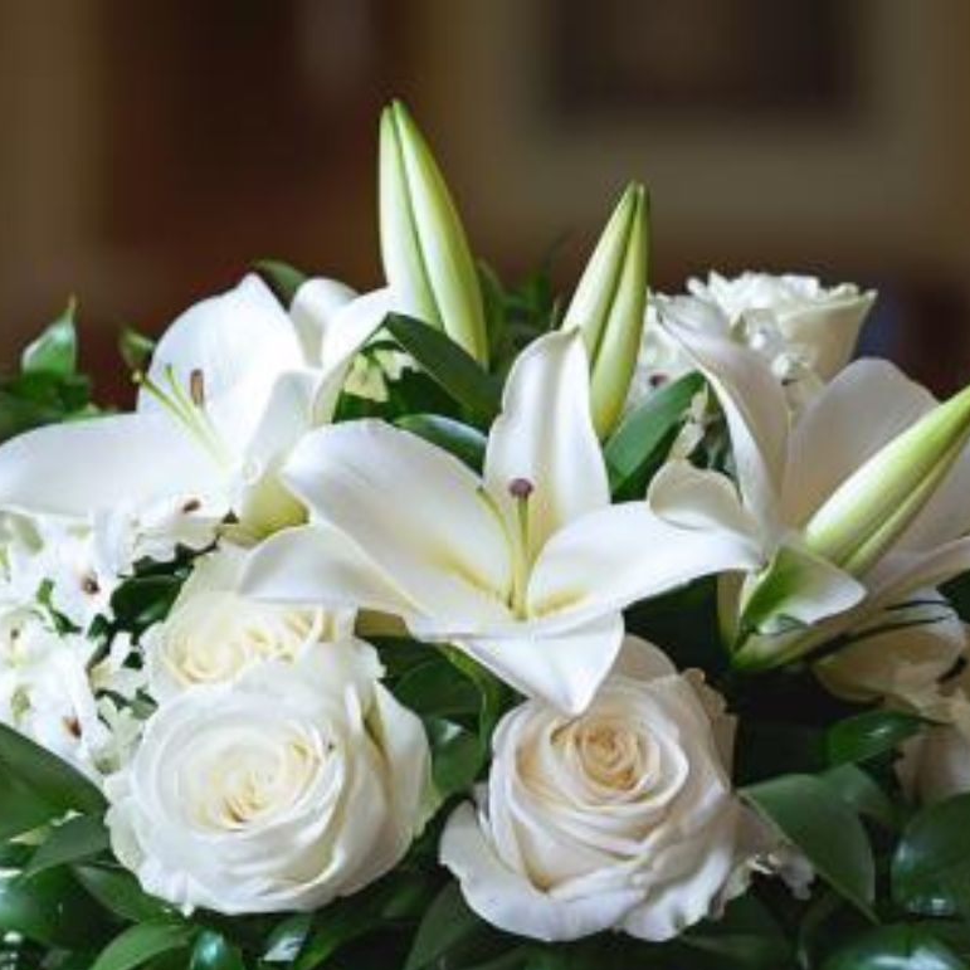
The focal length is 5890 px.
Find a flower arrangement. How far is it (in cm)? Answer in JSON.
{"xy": [555, 721], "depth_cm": 167.8}
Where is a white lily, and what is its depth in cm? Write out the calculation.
Pixel: (487, 535)
Endpoints: (250, 555), (754, 559)
Size in the image = √((754 − 250)² + (559 − 555)²) = 504 px
Actual size ≈ 14.3 cm
Depth = focal length × actual size / size in the image = 5890 × 14.3 / 504 = 167.1 cm
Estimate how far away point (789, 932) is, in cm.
172.9
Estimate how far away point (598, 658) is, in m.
1.643
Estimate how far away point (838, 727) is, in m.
1.704
